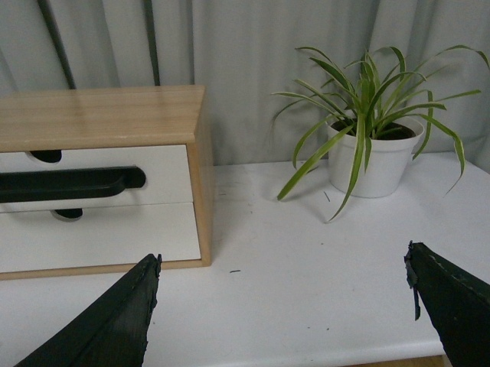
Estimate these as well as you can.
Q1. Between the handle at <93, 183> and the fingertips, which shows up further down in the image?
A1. the fingertips

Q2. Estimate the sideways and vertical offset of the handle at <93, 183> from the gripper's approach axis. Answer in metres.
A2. 0.182 m to the left, 0.099 m down

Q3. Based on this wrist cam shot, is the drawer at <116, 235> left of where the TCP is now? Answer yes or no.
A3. yes

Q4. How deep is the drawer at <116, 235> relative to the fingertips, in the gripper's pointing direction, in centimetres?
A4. 24.6 cm

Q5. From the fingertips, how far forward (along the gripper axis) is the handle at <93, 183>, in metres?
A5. 0.225 m

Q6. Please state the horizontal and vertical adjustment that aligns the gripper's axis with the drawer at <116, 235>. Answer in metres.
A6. 0.183 m to the left, 0.192 m down

